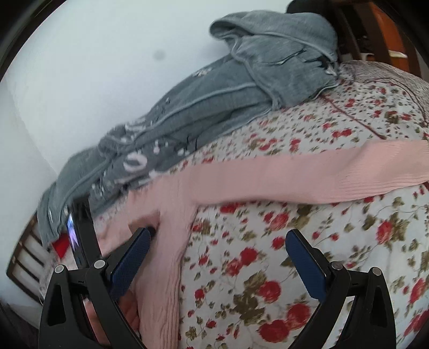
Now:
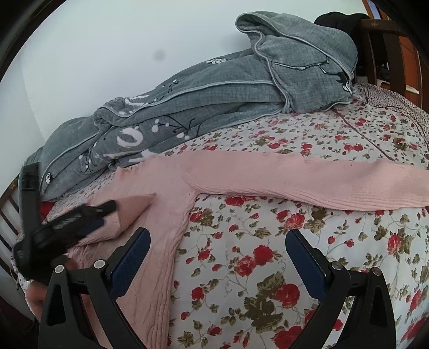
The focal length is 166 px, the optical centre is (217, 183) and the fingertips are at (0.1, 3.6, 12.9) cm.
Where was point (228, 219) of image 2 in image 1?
[221, 226]
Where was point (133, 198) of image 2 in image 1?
[145, 218]
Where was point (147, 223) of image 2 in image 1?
[158, 238]
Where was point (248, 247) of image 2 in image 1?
[236, 250]
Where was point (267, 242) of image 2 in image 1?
[253, 244]
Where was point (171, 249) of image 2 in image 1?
[176, 259]
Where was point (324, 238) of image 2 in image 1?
[308, 235]
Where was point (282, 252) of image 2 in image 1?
[267, 252]
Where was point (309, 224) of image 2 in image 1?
[293, 222]
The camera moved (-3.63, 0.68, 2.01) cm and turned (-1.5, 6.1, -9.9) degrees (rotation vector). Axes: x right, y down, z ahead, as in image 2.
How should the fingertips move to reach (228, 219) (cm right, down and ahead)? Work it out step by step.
Same point in image 1: (221, 226)
Lens distortion: small
Without the rotation = (221, 226) rotated by (1.5, -6.1, 9.9) degrees = (196, 220)
Shift in x = 196 - 228 = -32 px
Pixels from centre = 196 - 217 = -21 px
Depth = (focal length × move right - pixels from centre × move ahead) / shift = (166 × (-3.63) - (-21) × 2.01) / (-32) = (-602.58 - (-42.21)) / (-32) = -560.37 / (-32) = 17.5 cm
Right of the camera = (x - centre x) × depth / focal length = (228 - 217) × 17.5 / 166 = 1.2 cm
Down from the camera = (y - centre y) × depth / focal length = (219 - 183) × 17.5 / 166 = 3.8 cm
Offset = (right, down, depth) - fingertips = (1.2, 3.8, 17.5) - (0.1, 3.6, 12.9) = (1.1, 0.2, 4.6) cm
Between the fingers? no
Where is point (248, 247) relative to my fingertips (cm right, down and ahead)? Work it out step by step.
Same point in image 1: (236, 250)
Lens distortion: small
Without the rotation = (236, 250) rotated by (1.5, -6.1, 9.9) degrees = (207, 246)
Shift in x = 207 - 248 = -41 px
Pixels from centre = 207 - 217 = -10 px
Depth = (focal length × move right - pixels from centre × move ahead) / shift = (166 × (-3.63) - (-10) × 2.01) / (-41) = (-602.58 - (-20.1)) / (-41) = -582.48 / (-41) = 14.2 cm
Right of the camera ≈ 2.9 cm
Down from the camera ≈ 5.9 cm
Offset = (right, down, depth) - fingertips = (2.9, 5.9, 14.2) - (0.1, 3.6, 12.9) = (2.8, 2.3, 1.3) cm
Between the fingers? no
